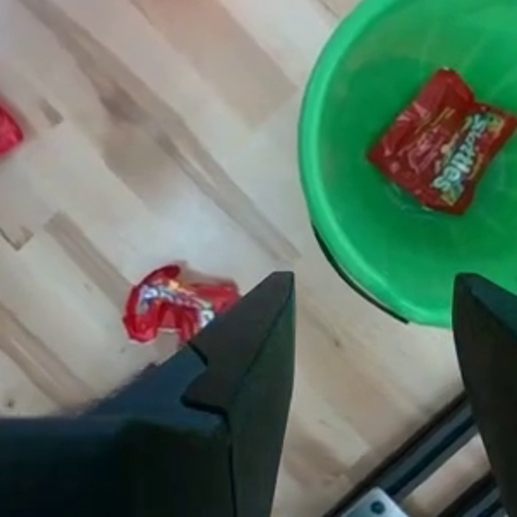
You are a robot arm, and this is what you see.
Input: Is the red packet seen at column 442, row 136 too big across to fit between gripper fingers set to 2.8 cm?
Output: Yes.
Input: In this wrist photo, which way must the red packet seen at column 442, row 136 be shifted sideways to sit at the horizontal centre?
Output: Left.
